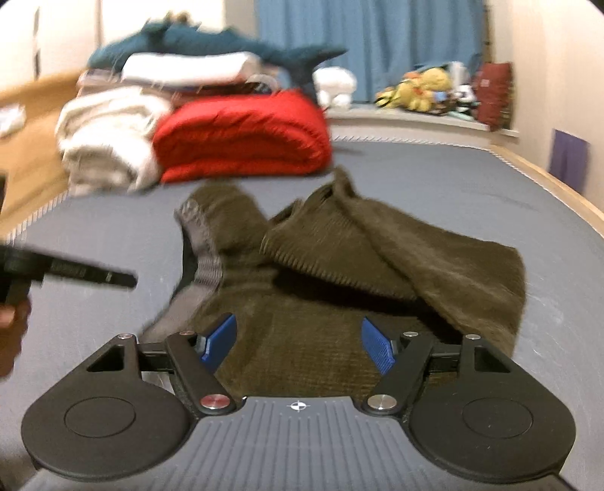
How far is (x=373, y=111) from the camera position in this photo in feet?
4.03

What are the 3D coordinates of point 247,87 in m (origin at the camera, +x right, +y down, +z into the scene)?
(-0.175, -0.560, 0.815)

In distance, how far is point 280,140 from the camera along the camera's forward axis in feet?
2.53

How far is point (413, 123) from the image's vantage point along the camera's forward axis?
119.6cm

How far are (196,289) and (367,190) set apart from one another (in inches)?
20.37

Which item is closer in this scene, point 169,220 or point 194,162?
point 169,220

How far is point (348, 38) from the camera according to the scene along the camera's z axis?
1491mm

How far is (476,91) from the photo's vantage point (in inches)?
44.51

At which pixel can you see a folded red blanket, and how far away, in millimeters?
(242,140), 786 millimeters

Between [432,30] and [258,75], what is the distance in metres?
1.58

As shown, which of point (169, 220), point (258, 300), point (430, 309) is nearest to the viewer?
point (430, 309)

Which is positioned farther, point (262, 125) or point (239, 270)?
point (262, 125)

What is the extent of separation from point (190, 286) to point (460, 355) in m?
0.39

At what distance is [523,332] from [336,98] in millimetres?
1277

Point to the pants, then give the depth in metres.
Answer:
[396, 246], 0.383 metres

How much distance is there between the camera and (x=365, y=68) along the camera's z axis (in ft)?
5.21

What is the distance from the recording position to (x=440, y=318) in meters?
0.32

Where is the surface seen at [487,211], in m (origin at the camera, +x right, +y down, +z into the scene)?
(0.480, -0.114, 0.605)

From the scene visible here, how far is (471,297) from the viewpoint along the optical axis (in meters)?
0.31
